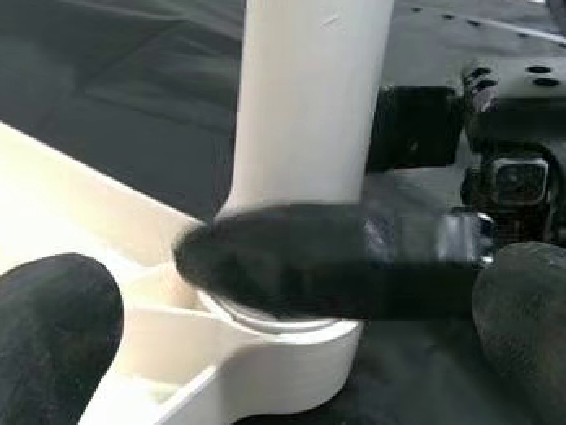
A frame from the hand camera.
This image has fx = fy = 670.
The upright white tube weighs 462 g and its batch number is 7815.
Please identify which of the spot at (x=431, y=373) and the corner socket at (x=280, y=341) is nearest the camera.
the corner socket at (x=280, y=341)
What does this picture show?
A close-up of an upright white tube set in a white plastic fitting, with a blurry dark object in front of it and black gripper fingertips at the lower edges.
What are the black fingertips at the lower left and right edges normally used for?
Gripping and holding things
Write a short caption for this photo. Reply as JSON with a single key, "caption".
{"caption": "A white tube in a plastic fitting, seen from between gripper fingers"}
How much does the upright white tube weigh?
The upright white tube weighs 462 g.
